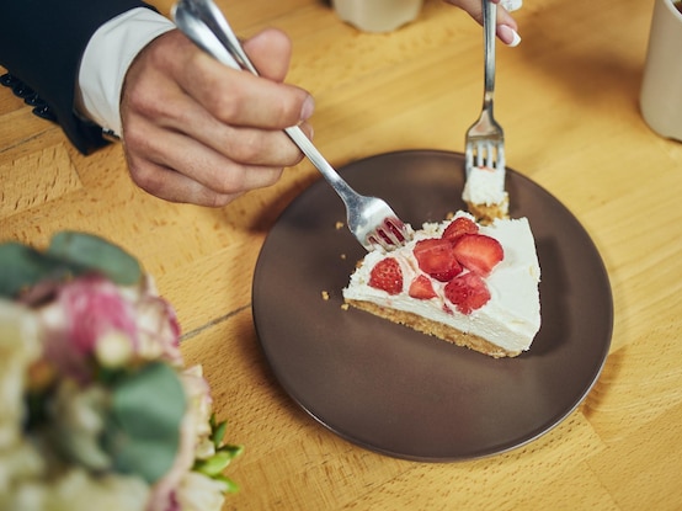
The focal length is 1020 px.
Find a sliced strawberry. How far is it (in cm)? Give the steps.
Pixel: (478, 253)
Edge pixels: (453, 248), (502, 259)
Apparent span = √((502 − 453)² + (259 − 248)²) = 50 px
Actual span ≈ 2.9 cm
Distance = focal length × actual span ÷ apparent span = 1020 × 2.9 ÷ 50 = 59.2 cm
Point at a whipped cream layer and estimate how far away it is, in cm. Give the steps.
Pixel: (502, 286)
Edge pixels: (352, 278), (537, 293)
Apparent span = √((537 − 352)² + (293 − 278)²) = 186 px
Actual span ≈ 10.9 cm
Distance = focal length × actual span ÷ apparent span = 1020 × 10.9 ÷ 186 = 59.8 cm
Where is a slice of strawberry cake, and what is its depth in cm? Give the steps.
Pixel: (458, 283)
Edge pixels: (352, 278), (537, 288)
Apparent span = √((537 − 352)² + (288 − 278)²) = 185 px
Actual span ≈ 10.9 cm
Distance = focal length × actual span ÷ apparent span = 1020 × 10.9 ÷ 185 = 60.1 cm
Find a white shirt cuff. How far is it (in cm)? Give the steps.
Pixel: (115, 63)
Edge pixels: (88, 117), (142, 8)
Apparent span = √((142 − 88)² + (117 − 8)²) = 122 px
Actual span ≈ 7.2 cm
Distance = focal length × actual span ÷ apparent span = 1020 × 7.2 ÷ 122 = 60.2 cm
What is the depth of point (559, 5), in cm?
78.0
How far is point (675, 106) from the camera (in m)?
0.676
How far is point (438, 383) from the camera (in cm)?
57.9
